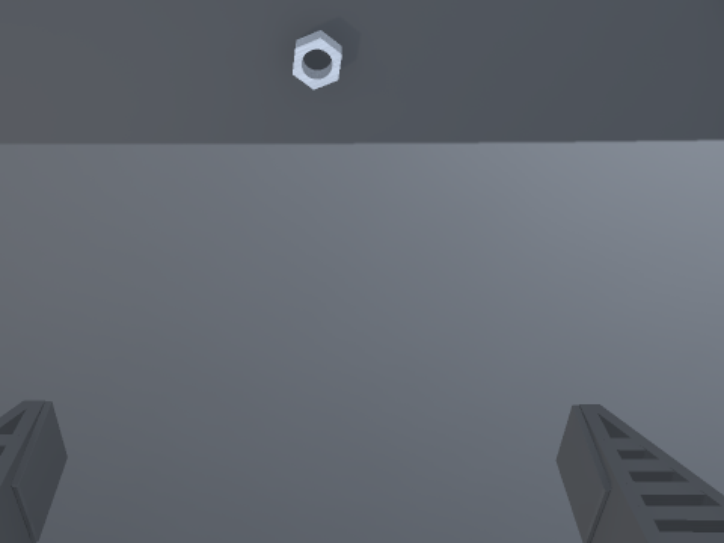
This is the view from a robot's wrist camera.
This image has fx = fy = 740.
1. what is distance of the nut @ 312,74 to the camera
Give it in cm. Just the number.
31.4
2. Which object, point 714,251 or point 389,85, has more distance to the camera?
point 714,251
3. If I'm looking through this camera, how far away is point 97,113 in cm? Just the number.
32.7
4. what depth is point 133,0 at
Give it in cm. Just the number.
29.9
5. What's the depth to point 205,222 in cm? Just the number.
36.3
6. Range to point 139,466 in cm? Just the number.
46.9
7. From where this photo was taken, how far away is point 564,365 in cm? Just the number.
42.6
